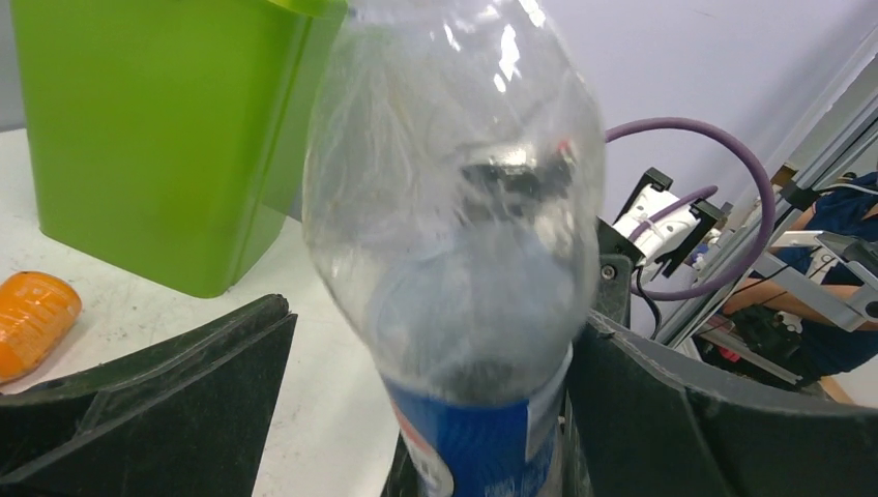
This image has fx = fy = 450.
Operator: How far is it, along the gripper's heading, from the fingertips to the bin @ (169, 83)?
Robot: approx. 289 millimetres
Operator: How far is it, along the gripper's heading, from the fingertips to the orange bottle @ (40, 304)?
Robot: approx. 129 millimetres
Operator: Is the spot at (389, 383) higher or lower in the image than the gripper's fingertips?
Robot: lower
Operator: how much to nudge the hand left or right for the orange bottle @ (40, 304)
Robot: 349 millimetres to the left
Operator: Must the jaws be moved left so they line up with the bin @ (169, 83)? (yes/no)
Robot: yes
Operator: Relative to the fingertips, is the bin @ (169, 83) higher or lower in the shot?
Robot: higher
